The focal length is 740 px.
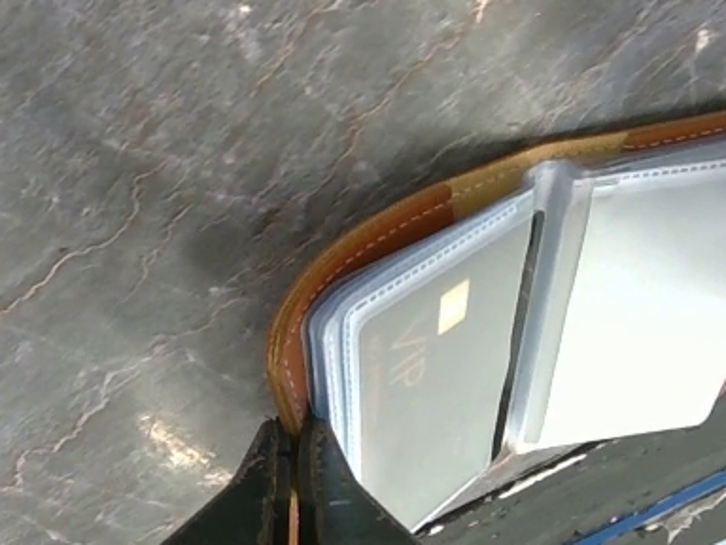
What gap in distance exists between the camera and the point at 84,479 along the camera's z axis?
0.189 m

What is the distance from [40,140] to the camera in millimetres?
131

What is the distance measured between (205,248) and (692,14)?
0.108m

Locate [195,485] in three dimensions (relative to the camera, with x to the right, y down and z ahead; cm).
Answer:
(-4.8, 6.1, 20.4)

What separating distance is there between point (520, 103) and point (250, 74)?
0.185 ft

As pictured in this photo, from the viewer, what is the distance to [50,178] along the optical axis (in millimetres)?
135

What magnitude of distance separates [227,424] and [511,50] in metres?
0.113

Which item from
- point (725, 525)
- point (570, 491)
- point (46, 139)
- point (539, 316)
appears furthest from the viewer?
point (725, 525)

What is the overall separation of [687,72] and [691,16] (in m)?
0.012

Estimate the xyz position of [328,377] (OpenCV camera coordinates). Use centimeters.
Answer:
(-0.7, 2.0, 14.1)

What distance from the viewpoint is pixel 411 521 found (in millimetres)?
191

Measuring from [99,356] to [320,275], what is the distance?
6.0cm

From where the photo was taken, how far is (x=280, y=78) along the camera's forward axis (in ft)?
0.451

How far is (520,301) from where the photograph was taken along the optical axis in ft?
0.589

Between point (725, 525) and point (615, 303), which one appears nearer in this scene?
point (615, 303)

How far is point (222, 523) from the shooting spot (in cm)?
8.7

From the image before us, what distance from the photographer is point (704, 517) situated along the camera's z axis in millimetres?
298

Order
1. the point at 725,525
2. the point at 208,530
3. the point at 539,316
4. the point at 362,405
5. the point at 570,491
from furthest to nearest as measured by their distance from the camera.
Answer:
the point at 725,525 → the point at 570,491 → the point at 539,316 → the point at 362,405 → the point at 208,530

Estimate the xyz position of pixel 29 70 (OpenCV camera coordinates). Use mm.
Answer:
(-56, -34, 123)

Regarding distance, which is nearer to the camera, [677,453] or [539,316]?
[539,316]

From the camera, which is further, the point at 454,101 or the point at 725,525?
the point at 725,525

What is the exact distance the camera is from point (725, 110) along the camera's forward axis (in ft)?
0.558

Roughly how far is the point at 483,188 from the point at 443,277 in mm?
21
